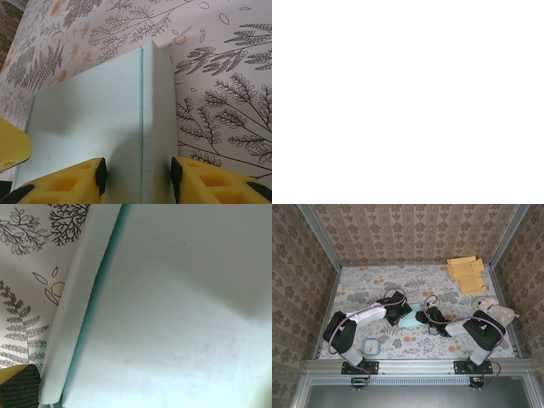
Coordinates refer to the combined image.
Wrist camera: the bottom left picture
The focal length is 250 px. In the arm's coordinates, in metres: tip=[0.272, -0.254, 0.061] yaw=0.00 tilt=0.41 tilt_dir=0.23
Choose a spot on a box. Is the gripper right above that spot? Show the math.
Box: at (194, 290)
Where the gripper would land: (155, 364)
Error right in the image ≈ 0.017 m
Error up in the image ≈ 0.028 m
Image right, in the arm's axes = (cos(yaw), sin(yaw)) = (cos(0.00), sin(0.00)) = (1.000, 0.000)
Image up, in the arm's axes = (-sin(yaw), cos(yaw)) = (0.000, 1.000)
Move = error right · image right + error up · image up = 0.017 · (1.000, 0.000) + 0.028 · (0.000, 1.000) = (0.017, 0.028) m
Target = tip + move = (0.272, -0.254) + (0.017, 0.028) = (0.289, -0.226) m
Length of the move = √(0.017² + 0.028²) = 0.033 m
Lined up (within 0.02 m)? 0.033 ≥ 0.02, so no
